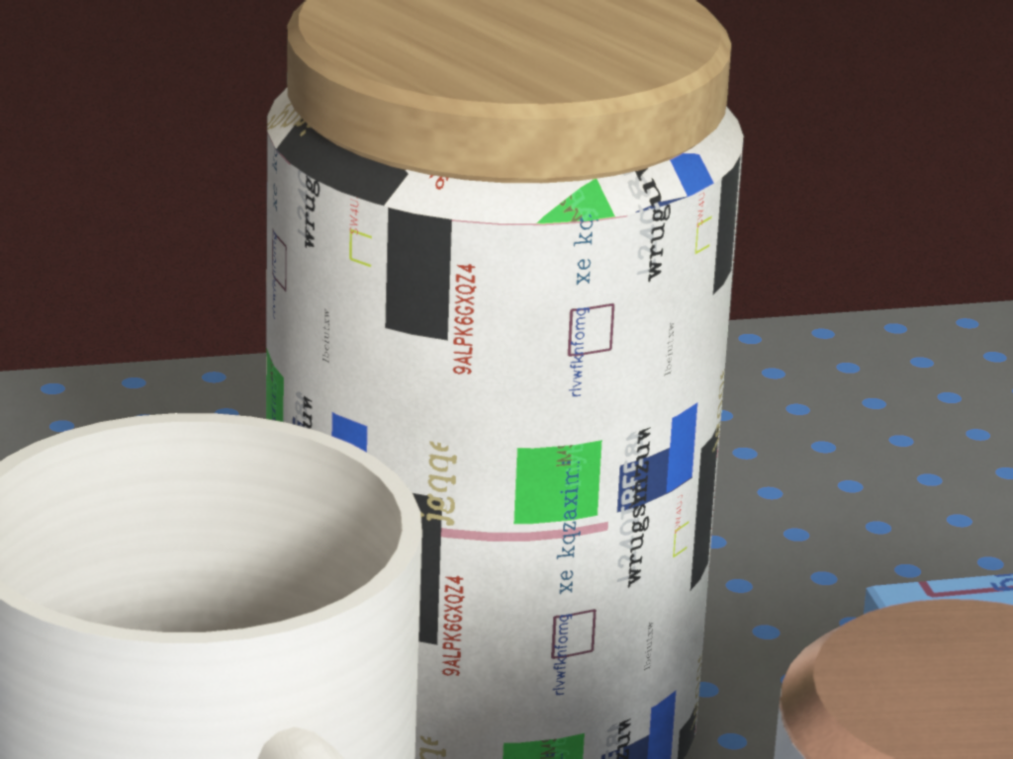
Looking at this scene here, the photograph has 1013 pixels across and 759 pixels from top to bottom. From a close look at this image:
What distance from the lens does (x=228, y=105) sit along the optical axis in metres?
2.737

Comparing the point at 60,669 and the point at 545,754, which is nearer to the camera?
the point at 60,669

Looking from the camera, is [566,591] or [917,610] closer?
[917,610]

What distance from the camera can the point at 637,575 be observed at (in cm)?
59.1

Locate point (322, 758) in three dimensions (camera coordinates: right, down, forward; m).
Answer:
(-0.027, 0.055, 0.459)

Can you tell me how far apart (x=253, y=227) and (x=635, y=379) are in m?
1.957

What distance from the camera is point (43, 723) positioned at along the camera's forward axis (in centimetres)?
47.0

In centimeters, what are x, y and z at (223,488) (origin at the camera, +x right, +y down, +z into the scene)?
(-4.7, 1.8, 52.4)

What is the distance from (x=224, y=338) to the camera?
233.4 centimetres

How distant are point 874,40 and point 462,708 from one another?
240.3 cm

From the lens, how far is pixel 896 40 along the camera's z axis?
9.656 ft

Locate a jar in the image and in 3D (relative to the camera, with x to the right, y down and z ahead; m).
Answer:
(519, 339), at (0.002, -0.007, 0.558)

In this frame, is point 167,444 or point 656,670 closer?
point 167,444

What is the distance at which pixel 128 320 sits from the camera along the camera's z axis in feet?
7.723

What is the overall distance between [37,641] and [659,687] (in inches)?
6.95

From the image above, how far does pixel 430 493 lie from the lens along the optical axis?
57.4 cm

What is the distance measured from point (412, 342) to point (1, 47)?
2334 mm

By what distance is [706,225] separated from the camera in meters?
0.570
